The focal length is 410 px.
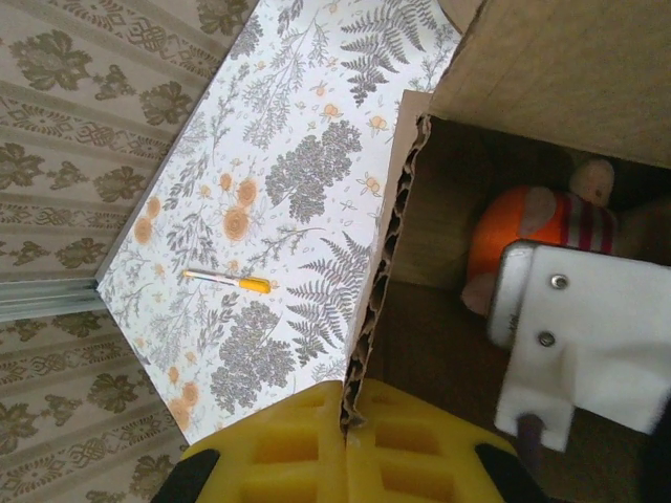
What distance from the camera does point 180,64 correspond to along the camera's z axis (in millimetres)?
513

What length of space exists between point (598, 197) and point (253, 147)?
14.93 inches

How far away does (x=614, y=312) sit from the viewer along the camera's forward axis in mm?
125

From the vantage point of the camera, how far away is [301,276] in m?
0.461

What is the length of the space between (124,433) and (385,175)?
0.517 metres

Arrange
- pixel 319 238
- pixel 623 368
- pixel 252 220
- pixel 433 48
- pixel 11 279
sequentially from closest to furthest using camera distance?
pixel 623 368
pixel 433 48
pixel 319 238
pixel 252 220
pixel 11 279

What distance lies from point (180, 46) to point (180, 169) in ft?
0.502

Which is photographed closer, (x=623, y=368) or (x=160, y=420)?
(x=623, y=368)

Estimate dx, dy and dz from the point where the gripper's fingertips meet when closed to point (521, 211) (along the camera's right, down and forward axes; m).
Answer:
(0.102, -0.058, 0.138)

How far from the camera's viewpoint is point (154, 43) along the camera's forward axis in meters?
0.474

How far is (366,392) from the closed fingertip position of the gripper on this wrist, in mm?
12

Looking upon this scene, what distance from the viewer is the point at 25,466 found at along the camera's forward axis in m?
0.478

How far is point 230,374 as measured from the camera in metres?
0.515

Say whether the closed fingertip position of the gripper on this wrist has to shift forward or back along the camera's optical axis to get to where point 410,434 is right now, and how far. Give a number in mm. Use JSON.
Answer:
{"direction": "back", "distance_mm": 22}

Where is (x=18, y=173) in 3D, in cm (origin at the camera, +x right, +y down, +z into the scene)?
(-38.6, -9.5, 48.6)

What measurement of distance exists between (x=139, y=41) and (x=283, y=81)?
0.554 ft

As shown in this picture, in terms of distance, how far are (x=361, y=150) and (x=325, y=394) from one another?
36.7 centimetres

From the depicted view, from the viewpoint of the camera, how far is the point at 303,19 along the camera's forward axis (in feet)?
1.506

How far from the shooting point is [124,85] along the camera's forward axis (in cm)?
48.8

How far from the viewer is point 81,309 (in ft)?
2.221

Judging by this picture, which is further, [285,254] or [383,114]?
[285,254]

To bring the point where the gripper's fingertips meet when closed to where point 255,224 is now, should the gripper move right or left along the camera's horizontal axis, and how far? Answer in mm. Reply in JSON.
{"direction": "left", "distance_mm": 103}

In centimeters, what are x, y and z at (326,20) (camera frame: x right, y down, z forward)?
(-1.4, -25.4, 44.4)

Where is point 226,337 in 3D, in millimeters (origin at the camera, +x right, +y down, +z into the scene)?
(-142, 109, 517)

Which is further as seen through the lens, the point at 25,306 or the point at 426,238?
the point at 25,306

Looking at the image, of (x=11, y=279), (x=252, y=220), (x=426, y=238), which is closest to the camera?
(x=426, y=238)

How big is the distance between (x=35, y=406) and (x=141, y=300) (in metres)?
0.183
